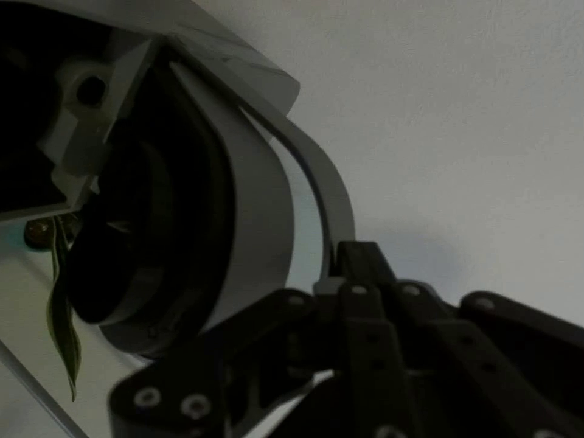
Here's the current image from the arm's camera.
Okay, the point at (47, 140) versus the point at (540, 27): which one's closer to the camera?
point at (47, 140)
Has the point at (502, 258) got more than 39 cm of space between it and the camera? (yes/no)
Yes.
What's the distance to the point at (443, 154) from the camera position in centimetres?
65.7
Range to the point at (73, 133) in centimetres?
21.6
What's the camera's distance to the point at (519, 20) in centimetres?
58.2
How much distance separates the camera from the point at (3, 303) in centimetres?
109.2
